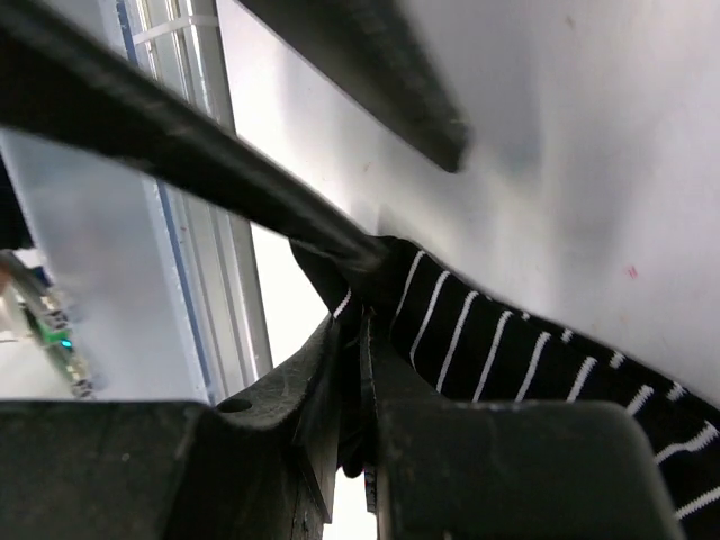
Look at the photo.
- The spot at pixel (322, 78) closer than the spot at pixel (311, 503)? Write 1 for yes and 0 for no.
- 0
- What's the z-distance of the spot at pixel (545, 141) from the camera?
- 4.1 inches.
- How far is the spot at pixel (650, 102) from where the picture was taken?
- 3.4 inches.
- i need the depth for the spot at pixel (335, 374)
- 4.9 inches.
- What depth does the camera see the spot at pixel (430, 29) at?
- 4.5 inches.
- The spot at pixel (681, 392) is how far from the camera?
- 3.8 inches.
